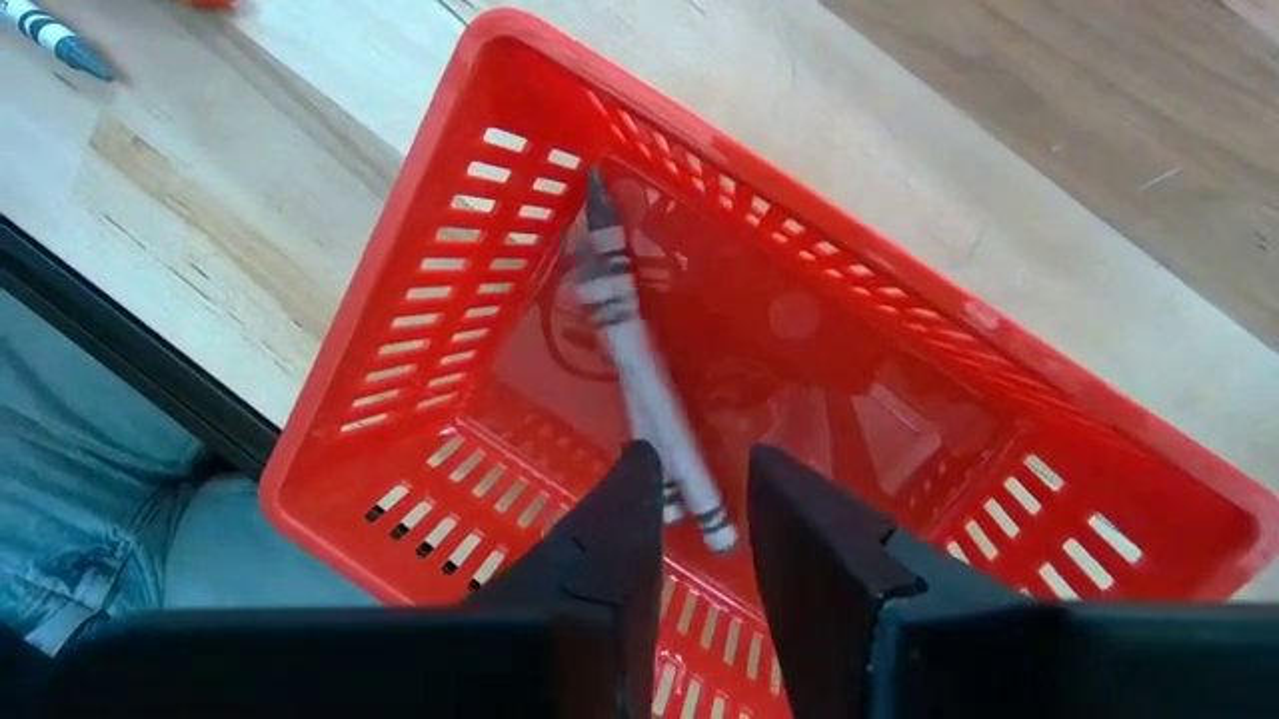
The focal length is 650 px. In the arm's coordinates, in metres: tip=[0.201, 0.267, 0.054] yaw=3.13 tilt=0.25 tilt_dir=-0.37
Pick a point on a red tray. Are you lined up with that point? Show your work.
Red tray: at (432, 350)
Spot straight below the gripper: (749, 370)
Offset right in the picture: about -0.070 m
Offset up in the picture: about 0.008 m
Picture right, in the arm's axes = (cos(yaw), sin(yaw)) = (cos(3.13), sin(3.13)) = (-1.000, 0.012)
Picture up, in the arm's axes = (-sin(yaw), cos(yaw)) = (-0.012, -1.000)
Move = offset right * picture right + offset up * picture up = -0.070 * (-1.000, 0.012) + 0.008 * (-0.012, -1.000) = (0.070, -0.009) m
Goal = tip + move = (0.201, 0.267) + (0.070, -0.009) = (0.271, 0.258) m
Length of the move = sqrt(0.070^2 + (-0.009)^2) = 0.071 m
Lined up (within 0.02 m)? 0.071 >= 0.02, so no
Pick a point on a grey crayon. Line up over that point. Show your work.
Grey crayon: at (640, 370)
Spot straight below the gripper: (749, 370)
Offset right in the picture: about -0.026 m
Offset up in the picture: about 0.000 m
Picture right, in the arm's axes = (cos(yaw), sin(yaw)) = (cos(3.13), sin(3.13)) = (-1.000, 0.012)
Picture up, in the arm's axes = (-sin(yaw), cos(yaw)) = (-0.012, -1.000)
Move = offset right * picture right + offset up * picture up = -0.026 * (-1.000, 0.012) + 0.000 * (-0.012, -1.000) = (0.026, 0.000) m
Goal = tip + move = (0.201, 0.267) + (0.026, 0.000) = (0.227, 0.267) m
Length of the move = sqrt(0.026^2 + 0.000^2) = 0.026 m
Lined up to begin with (within 0.02 m)? 0.026 >= 0.02, so no
